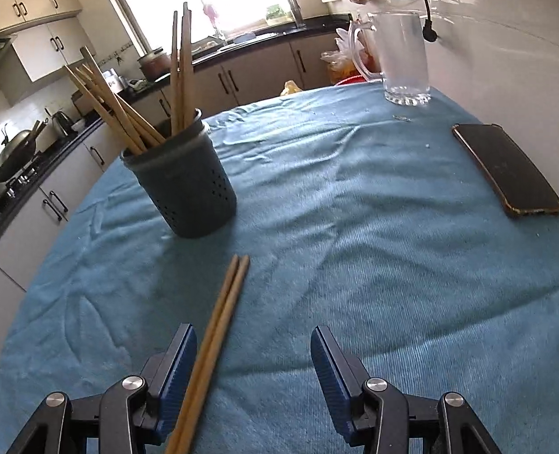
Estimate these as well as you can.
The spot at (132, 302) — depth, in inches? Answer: Approx. 8.5 in.
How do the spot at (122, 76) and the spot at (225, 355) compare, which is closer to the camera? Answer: The spot at (225, 355).
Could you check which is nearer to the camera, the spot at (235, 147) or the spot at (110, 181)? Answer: The spot at (235, 147).
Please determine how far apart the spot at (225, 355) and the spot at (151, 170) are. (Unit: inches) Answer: Approx. 6.0 in.
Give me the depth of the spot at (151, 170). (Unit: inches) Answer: Approx. 7.8 in.
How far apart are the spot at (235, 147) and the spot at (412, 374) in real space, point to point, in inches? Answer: Approx. 13.8 in.
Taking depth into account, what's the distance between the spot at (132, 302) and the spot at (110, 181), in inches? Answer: Approx. 14.3 in.
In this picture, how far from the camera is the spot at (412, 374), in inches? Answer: Approx. 4.8 in.
